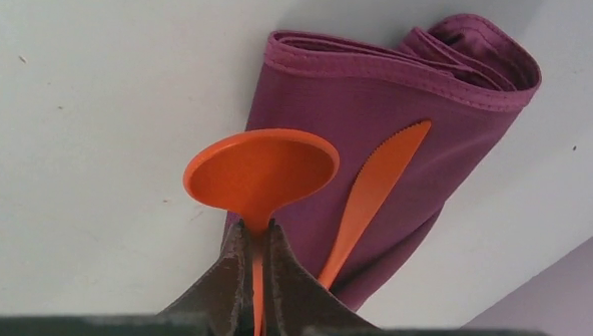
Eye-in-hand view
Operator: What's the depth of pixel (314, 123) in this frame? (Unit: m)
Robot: Approximately 0.147 meters.
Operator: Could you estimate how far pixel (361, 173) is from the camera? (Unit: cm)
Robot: It's about 17.1 centimeters away.
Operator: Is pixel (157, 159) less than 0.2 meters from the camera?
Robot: Yes.
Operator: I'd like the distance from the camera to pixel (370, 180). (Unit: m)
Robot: 0.173 meters.
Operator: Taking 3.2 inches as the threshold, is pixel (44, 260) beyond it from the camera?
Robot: Yes.
